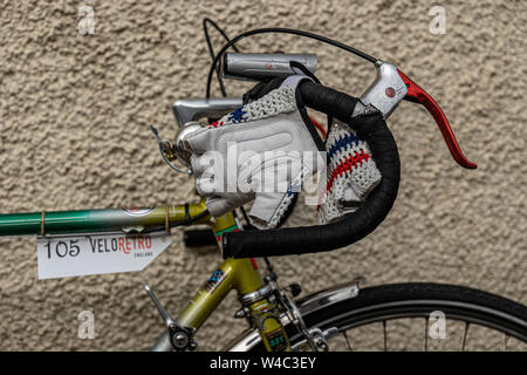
How much jaw opening does the white cycling glove at [257, 156] require?
=> 8.1 cm
I'd like the real length of the race number plate at [97, 253], please.
=> 12.8 cm
Find which of the brake lever at [411, 93] and the race number plate at [97, 253] lies farther from the camera.
=> The race number plate
